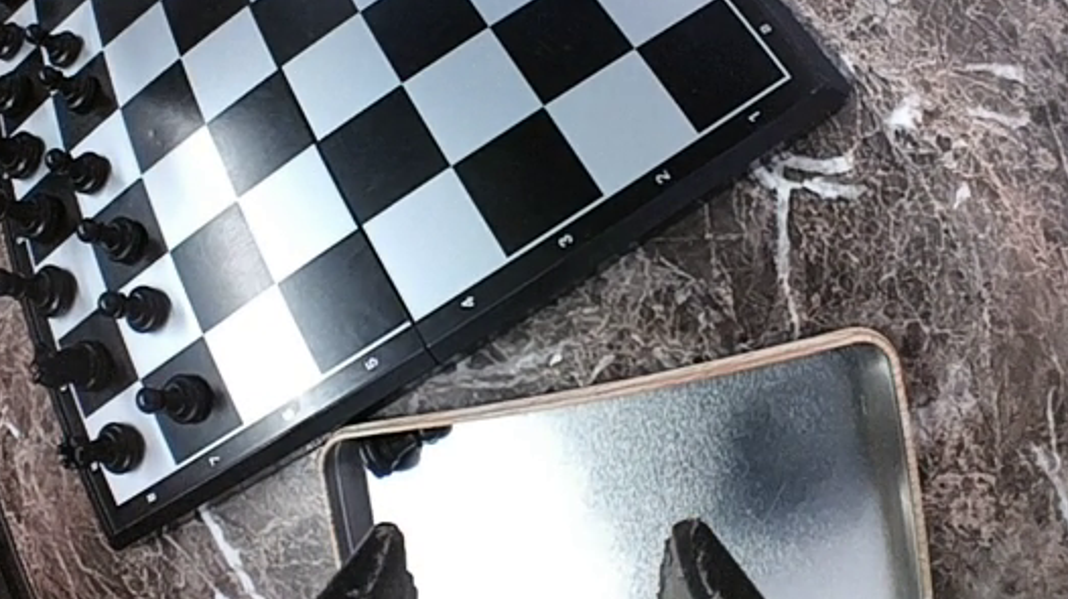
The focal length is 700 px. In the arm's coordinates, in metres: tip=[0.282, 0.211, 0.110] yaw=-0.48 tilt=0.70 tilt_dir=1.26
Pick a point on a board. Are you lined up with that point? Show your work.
Board: at (425, 47)
Where the gripper would land if it went straight down: (587, 466)
Error right in the image ~ -0.046 m
Error up in the image ~ 0.124 m
Image right, in the arm's axes = (cos(yaw), sin(yaw)) = (cos(-0.48), sin(-0.48)) = (0.887, -0.462)
Image up, in the arm's axes = (-sin(yaw), cos(yaw)) = (0.462, 0.887)
Move = error right * image right + error up * image up = -0.046 * (0.887, -0.462) + 0.124 * (0.462, 0.887) = (0.016, 0.131) m
Target = tip + move = (0.282, 0.211) + (0.016, 0.131) = (0.298, 0.342) m
Length of the move = sqrt(0.016**2 + 0.131**2) = 0.132 m
Lined up (within 0.02 m)? 0.132 >= 0.02, so no
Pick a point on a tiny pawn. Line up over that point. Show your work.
Tiny pawn: at (145, 307)
Where the gripper would land if it went straight down: (587, 466)
Error right in the image ~ -0.138 m
Error up in the image ~ 0.042 m
Image right, in the arm's axes = (cos(yaw), sin(yaw)) = (cos(-0.48), sin(-0.48)) = (0.887, -0.462)
Image up, in the arm's axes = (-sin(yaw), cos(yaw)) = (0.462, 0.887)
Move = error right * image right + error up * image up = -0.138 * (0.887, -0.462) + 0.042 * (0.462, 0.887) = (-0.103, 0.101) m
Target = tip + move = (0.282, 0.211) + (-0.103, 0.101) = (0.179, 0.312) m
Length of the move = sqrt((-0.103)**2 + 0.101**2) = 0.144 m
Lined up before the move (within 0.02 m)? 0.144 >= 0.02, so no
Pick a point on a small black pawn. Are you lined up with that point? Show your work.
Small black pawn: at (88, 171)
Where the gripper would land if it went straight down: (587, 466)
Error right in the image ~ -0.174 m
Error up in the image ~ 0.090 m
Image right, in the arm's axes = (cos(yaw), sin(yaw)) = (cos(-0.48), sin(-0.48)) = (0.887, -0.462)
Image up, in the arm's axes = (-sin(yaw), cos(yaw)) = (0.462, 0.887)
Move = error right * image right + error up * image up = -0.174 * (0.887, -0.462) + 0.090 * (0.462, 0.887) = (-0.113, 0.160) m
Target = tip + move = (0.282, 0.211) + (-0.113, 0.160) = (0.169, 0.371) m
Length of the move = sqrt((-0.113)**2 + 0.160**2) = 0.196 m
Lined up (within 0.02 m)? 0.196 >= 0.02, so no
